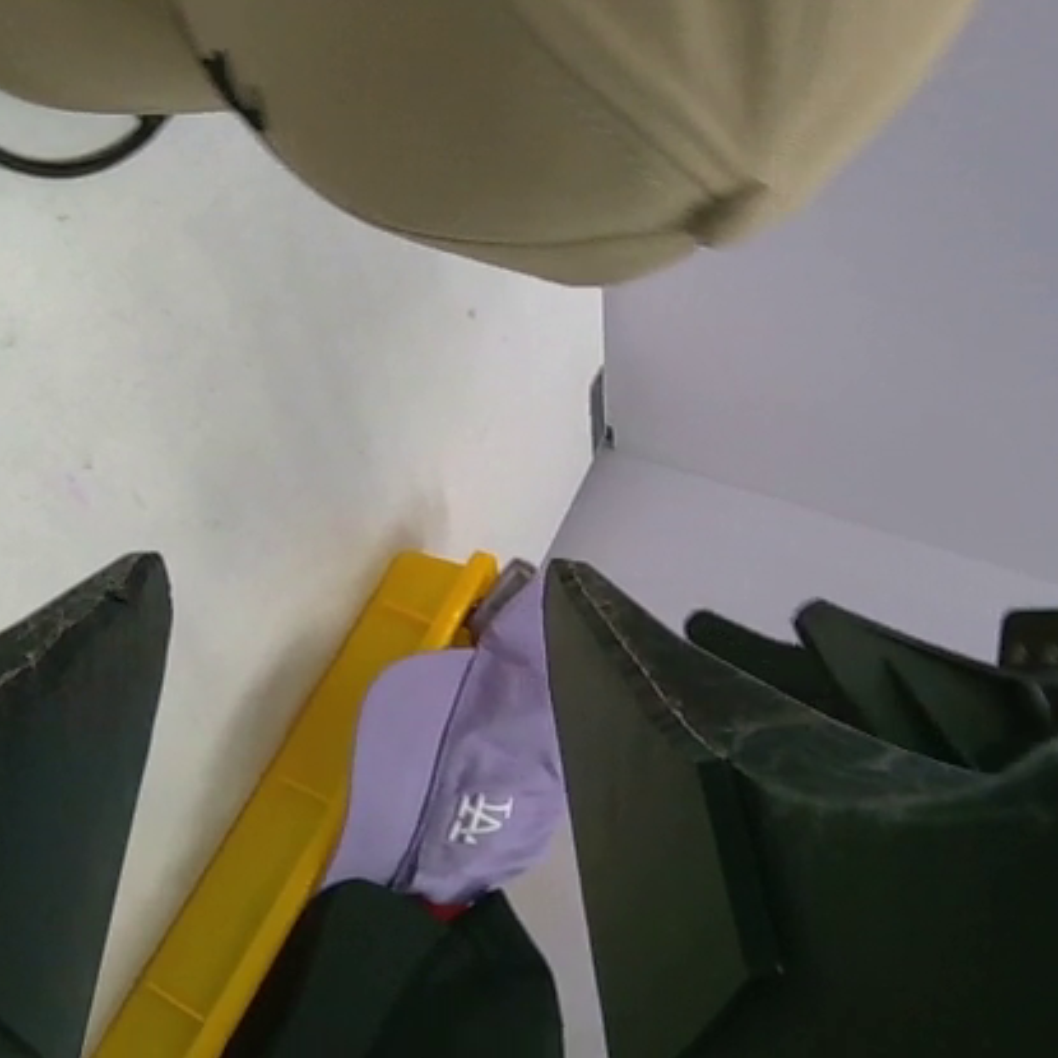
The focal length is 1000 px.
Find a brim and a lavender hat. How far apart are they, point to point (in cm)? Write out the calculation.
Brim: at (411, 699), depth ~ 56.2 cm
Lavender hat: at (455, 811), depth ~ 56.9 cm
Offset across the image ~ 7.0 cm
Depth offset = 56.9 - 56.2 = 0.7 cm
Distance = sqrt(offset across the image**2 + depth offset**2) = sqrt(7.0**2 + 0.7**2) = 7.0 cm
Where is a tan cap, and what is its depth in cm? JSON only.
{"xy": [569, 62], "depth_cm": 16.6}
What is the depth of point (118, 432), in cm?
39.2
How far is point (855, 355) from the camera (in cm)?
85.3
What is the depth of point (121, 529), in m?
0.410
